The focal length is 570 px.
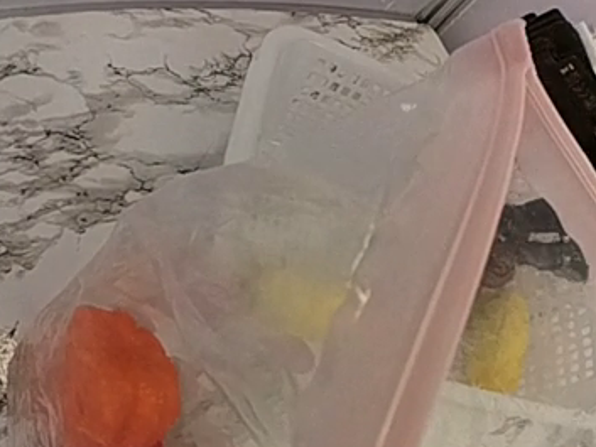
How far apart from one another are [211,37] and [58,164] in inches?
8.43

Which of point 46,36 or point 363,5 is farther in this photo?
point 363,5

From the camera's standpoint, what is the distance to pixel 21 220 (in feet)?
1.20

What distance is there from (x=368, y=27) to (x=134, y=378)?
1.832 ft

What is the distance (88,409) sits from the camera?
0.23m

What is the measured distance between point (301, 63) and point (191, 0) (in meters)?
0.20

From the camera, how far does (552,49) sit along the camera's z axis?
22.3 centimetres

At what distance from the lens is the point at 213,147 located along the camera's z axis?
1.547ft

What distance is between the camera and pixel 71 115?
1.393ft

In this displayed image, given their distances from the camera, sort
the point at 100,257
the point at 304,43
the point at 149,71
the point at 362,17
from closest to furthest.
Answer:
the point at 100,257
the point at 304,43
the point at 149,71
the point at 362,17

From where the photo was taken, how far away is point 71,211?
387 mm

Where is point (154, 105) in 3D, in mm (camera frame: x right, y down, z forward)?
(-121, -101, 466)

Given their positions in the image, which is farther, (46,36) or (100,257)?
(46,36)

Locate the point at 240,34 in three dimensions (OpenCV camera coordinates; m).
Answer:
(-0.060, -0.192, 0.557)

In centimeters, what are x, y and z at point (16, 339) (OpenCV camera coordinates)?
(-18.0, 6.9, 32.7)

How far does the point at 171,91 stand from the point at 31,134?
130 mm

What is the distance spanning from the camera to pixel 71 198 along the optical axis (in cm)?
39.1

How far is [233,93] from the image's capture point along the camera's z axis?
1.680ft

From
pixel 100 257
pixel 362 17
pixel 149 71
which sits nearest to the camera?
pixel 100 257

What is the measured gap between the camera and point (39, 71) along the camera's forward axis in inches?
16.95

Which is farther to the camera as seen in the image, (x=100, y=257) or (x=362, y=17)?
(x=362, y=17)

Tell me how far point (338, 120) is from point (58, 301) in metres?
0.26

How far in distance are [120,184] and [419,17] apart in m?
0.53
